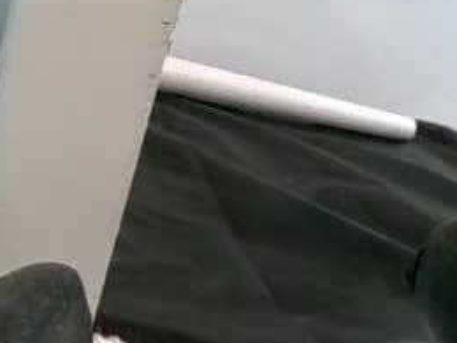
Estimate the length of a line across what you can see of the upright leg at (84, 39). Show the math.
Real size ≈ 3.7 cm
Endpoints: (5, 24), (164, 55)
Apparent size = sqrt((164 - 5)^2 + (55 - 24)^2) = 162 px
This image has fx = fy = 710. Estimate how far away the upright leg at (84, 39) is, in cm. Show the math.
Distance = focal length * real size / apparent size = 710 * 3.7 / 162 = 16.2 cm
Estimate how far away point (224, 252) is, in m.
0.40
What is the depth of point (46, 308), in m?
0.09
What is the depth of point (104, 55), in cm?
16.7
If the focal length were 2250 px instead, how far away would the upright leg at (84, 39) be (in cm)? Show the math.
Distance = focal length * real size / apparent size = 2250 * 3.7 / 162 = 51.4 cm
